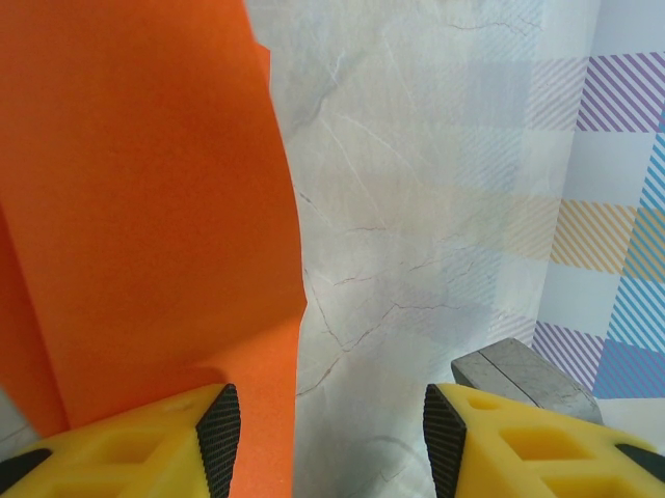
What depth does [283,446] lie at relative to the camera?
0.12m

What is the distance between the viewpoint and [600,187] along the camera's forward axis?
19.75 inches

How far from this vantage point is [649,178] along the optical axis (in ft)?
1.55

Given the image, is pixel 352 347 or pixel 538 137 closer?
pixel 352 347

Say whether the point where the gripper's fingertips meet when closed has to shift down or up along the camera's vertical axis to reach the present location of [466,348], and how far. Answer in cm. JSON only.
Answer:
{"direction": "down", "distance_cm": 3.0}

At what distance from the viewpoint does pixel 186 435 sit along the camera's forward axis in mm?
66

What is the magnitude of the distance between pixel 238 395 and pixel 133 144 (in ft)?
0.21

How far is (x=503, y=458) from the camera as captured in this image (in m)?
0.06

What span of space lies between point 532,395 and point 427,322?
9.4 cm

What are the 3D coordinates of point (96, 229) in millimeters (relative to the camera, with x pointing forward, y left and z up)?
(67, 38, 3)

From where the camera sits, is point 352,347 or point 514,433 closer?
point 514,433

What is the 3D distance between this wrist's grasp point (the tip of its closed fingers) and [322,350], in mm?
38

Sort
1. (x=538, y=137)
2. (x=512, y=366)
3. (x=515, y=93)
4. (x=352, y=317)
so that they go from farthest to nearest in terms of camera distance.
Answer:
(x=538, y=137), (x=515, y=93), (x=352, y=317), (x=512, y=366)

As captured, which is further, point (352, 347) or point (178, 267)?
point (352, 347)

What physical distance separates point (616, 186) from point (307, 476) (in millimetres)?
527

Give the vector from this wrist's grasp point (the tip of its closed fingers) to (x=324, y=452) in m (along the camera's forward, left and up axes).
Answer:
(0.053, 0.001, -0.038)

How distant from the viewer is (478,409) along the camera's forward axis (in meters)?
0.07

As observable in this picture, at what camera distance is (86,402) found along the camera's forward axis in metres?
0.07

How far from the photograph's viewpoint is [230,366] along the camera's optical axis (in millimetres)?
97

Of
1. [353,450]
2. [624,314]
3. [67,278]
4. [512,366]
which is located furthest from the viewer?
[624,314]

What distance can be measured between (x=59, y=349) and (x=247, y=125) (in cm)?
5.5

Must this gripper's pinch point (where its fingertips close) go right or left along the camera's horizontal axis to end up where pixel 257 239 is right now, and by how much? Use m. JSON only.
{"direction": "left", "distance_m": 0.017}

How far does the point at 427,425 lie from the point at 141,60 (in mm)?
91

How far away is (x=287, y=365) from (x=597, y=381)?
58.5 centimetres

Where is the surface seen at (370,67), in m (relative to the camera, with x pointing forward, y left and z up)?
(0.121, -0.013, 0.054)

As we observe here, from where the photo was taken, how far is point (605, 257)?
0.51m

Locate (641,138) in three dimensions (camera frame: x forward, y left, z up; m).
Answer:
(0.470, -0.367, 0.130)
